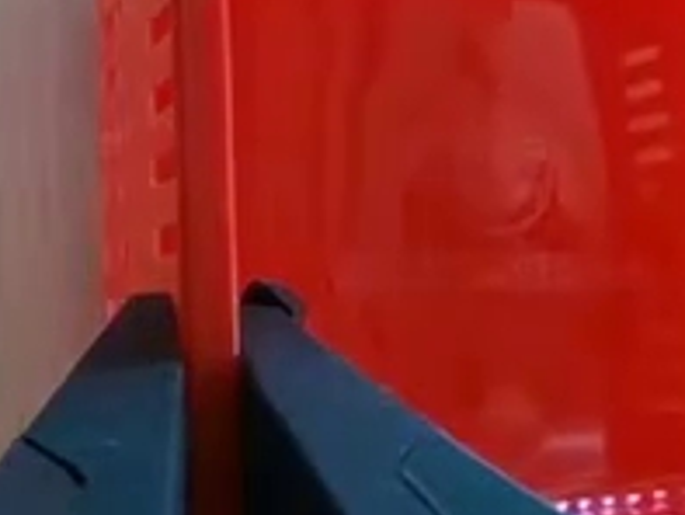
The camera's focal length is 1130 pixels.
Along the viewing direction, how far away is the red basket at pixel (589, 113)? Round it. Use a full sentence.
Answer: Seen from the camera, the red basket at pixel (589, 113) lies at a depth of 0.23 m.
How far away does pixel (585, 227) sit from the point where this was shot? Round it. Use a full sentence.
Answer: From the lens, pixel (585, 227) is about 0.22 m away.
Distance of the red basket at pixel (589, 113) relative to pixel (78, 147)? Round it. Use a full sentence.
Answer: The vector from pixel (78, 147) to the red basket at pixel (589, 113) has a length of 0.11 m.
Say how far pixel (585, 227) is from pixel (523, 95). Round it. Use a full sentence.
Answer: Pixel (585, 227) and pixel (523, 95) are 0.03 m apart.
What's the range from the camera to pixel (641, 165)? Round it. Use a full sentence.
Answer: In this image, the depth of pixel (641, 165) is roughly 0.23 m.
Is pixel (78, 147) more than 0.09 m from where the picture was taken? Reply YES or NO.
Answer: YES
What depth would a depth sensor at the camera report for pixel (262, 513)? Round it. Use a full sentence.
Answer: Along the camera's viewing axis, pixel (262, 513) is 0.09 m out.
